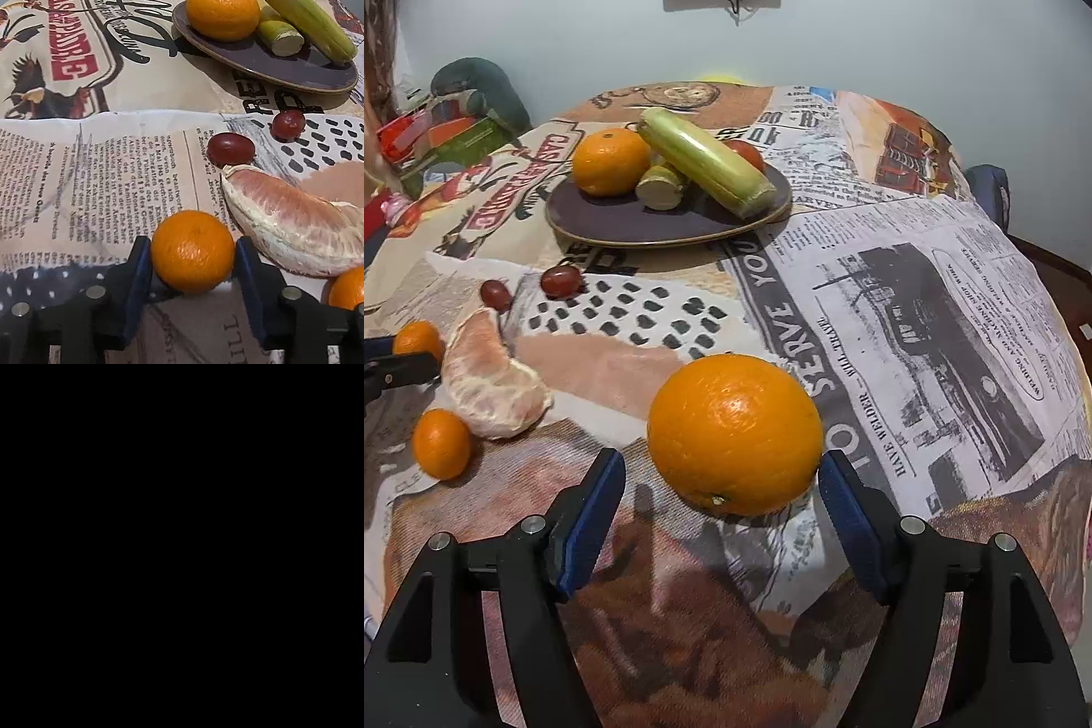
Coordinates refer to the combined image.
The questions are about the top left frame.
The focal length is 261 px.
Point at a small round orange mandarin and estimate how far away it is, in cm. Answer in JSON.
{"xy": [193, 252], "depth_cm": 9.8}
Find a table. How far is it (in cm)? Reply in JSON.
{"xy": [34, 175], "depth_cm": 13.2}
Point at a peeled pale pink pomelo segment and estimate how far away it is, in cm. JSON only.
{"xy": [296, 226], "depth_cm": 11.9}
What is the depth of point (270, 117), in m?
0.186
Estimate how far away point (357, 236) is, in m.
0.121
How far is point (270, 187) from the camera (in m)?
0.135
